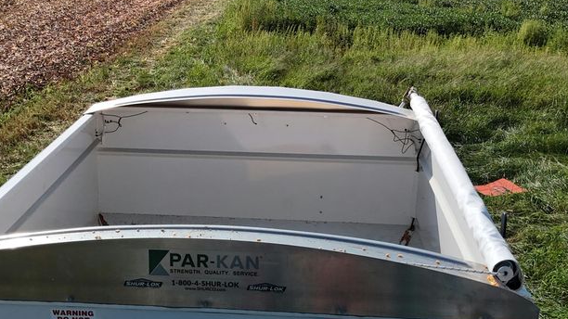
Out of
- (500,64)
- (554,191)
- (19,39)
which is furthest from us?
(19,39)

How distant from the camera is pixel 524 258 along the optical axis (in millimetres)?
7029

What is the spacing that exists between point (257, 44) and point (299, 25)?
278cm

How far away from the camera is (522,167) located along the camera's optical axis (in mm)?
9732

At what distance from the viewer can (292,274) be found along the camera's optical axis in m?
2.82

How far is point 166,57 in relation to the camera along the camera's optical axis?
53.0 ft

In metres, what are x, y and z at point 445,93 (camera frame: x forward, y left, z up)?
(12.46, -2.55, 1.05)

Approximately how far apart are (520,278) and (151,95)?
2.96 meters

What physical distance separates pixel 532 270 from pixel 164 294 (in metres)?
4.68

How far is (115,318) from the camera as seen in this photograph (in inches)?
114

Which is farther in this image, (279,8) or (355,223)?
(279,8)

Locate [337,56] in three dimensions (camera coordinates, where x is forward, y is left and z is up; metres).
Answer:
(15.34, -1.04, 2.03)

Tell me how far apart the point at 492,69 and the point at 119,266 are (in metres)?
12.1

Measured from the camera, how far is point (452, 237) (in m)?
4.20

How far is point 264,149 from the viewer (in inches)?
212

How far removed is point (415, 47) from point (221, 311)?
46.9ft

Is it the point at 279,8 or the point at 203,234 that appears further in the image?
the point at 279,8

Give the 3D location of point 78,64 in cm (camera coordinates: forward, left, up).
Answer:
(1534, 410, 190)

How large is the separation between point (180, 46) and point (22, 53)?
3.45m

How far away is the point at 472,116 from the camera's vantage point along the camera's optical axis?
11517 millimetres

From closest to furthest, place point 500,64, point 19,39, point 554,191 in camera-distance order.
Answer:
point 554,191 < point 500,64 < point 19,39

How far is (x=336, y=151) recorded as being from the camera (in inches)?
212

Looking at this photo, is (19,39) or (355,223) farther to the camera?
(19,39)
